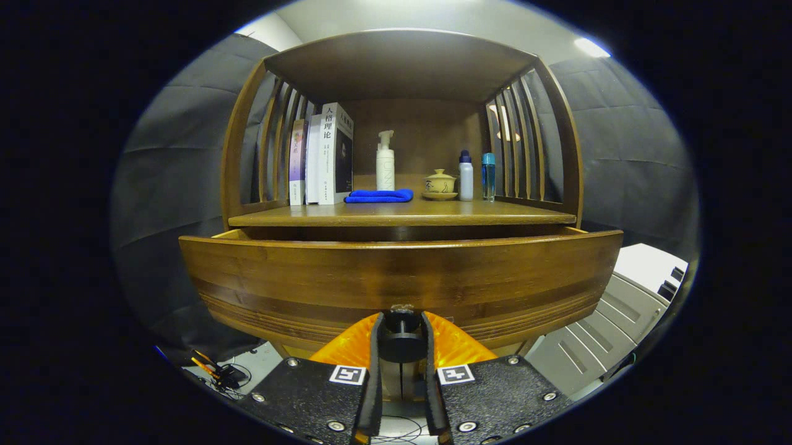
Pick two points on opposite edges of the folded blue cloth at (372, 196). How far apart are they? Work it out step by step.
True span: about 14.3 cm
Edge pixels: (347, 197), (412, 195)
Span in the image = sqrt((412 - 347)^2 + (197 - 195)^2) = 65 px
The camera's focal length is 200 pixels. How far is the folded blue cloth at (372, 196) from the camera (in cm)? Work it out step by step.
Distance = focal length * true span / span in the image = 200 * 14.3 / 65 = 44.0 cm
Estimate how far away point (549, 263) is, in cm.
13.6
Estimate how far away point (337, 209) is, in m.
0.30
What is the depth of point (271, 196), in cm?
35.7
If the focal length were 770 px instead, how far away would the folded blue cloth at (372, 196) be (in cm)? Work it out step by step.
Distance = focal length * true span / span in the image = 770 * 14.3 / 65 = 169.4 cm
